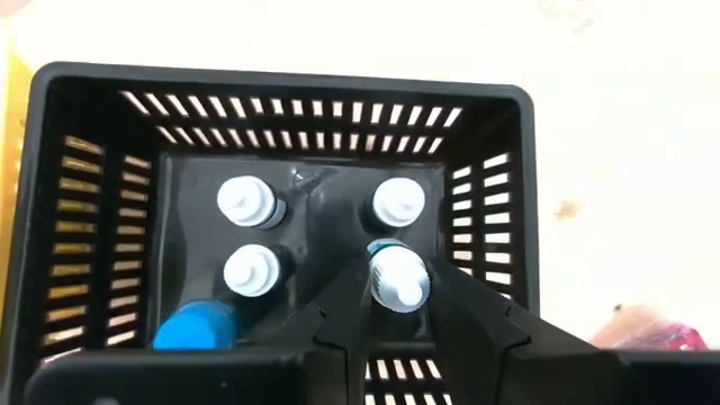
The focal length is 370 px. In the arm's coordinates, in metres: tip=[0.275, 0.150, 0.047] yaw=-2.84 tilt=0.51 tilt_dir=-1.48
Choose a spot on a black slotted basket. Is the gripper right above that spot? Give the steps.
Black slotted basket: at (494, 192)
Where the gripper would land: (396, 269)
Offset right in the image ~ 0.041 m
Offset up in the image ~ 0.028 m
Image right, in the arm's axes = (cos(yaw), sin(yaw)) = (cos(-2.84), sin(-2.84)) = (-0.955, -0.297)
Image up, in the arm's axes = (-sin(yaw), cos(yaw)) = (0.297, -0.955)
Move = offset right * image right + offset up * image up = 0.041 * (-0.955, -0.297) + 0.028 * (0.297, -0.955) = (-0.031, -0.039) m
Goal = tip + move = (0.275, 0.150) + (-0.031, -0.039) = (0.244, 0.111) m
Length of the move = sqrt((-0.031)**2 + (-0.039)**2) = 0.050 m
Lined up (within 0.02 m)? 0.050 >= 0.02, so no
